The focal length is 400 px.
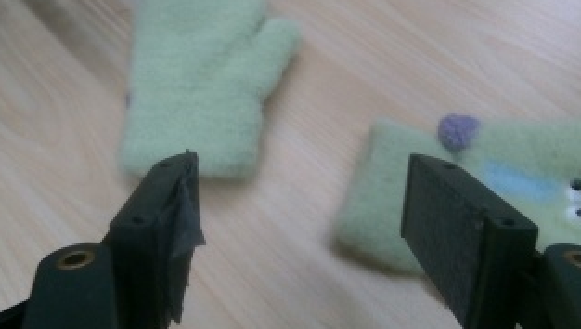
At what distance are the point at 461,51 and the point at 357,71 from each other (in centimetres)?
5.4

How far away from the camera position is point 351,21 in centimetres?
21.8

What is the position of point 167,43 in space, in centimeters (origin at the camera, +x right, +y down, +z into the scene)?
(-5.8, -5.7, 18.7)

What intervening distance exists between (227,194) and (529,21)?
0.179m

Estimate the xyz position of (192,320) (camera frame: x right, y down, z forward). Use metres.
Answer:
(-0.036, 0.057, 0.147)

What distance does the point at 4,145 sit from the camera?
0.185m

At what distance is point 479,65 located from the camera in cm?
20.1

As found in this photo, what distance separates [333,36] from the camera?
21.3 centimetres

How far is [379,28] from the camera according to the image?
21.5 centimetres

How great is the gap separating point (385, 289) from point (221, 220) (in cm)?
6.8

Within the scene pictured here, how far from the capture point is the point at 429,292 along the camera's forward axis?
0.151 meters

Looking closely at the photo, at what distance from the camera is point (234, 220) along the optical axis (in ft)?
0.543

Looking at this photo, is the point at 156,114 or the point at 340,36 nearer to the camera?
the point at 156,114

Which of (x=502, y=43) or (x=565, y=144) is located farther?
(x=502, y=43)

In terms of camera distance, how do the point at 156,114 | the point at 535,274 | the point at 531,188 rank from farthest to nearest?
the point at 156,114, the point at 531,188, the point at 535,274

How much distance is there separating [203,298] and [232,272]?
14 millimetres

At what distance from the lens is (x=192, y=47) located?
0.184m

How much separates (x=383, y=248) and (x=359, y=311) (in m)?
0.024

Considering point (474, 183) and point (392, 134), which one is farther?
point (392, 134)

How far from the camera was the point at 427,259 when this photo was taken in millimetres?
94

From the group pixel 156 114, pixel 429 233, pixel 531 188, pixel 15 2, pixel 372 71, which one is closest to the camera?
pixel 429 233

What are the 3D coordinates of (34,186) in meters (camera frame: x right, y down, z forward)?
(-0.115, 0.010, 0.174)

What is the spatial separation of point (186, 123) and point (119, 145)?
30 mm
